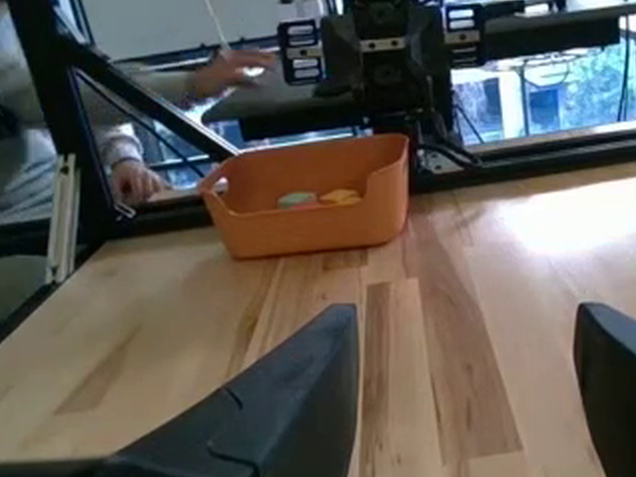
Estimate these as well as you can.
What is the distance between the camera and point (132,310)? Report lengths in centimetres. Return JSON.
Answer: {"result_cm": 60.3}
How far are point (114,272) and point (553,402) from each other? Report lengths in centimetres. Return JSON.
Answer: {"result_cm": 48.7}
Please tell me whether point (541,104) or point (477,370) is farther from the camera. Return JSON.
Answer: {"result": "point (541,104)"}
So which is further, point (114,272) or point (553,402)? Return JSON.
Answer: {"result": "point (114,272)"}
How far is point (463,460) from me, looking through this camera? Report lengths in centimetres. Return JSON.
Answer: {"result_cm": 33.6}
What is the distance between the camera and point (246,124)? Report lengths in centimetres. Return JSON.
Answer: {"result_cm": 116.2}
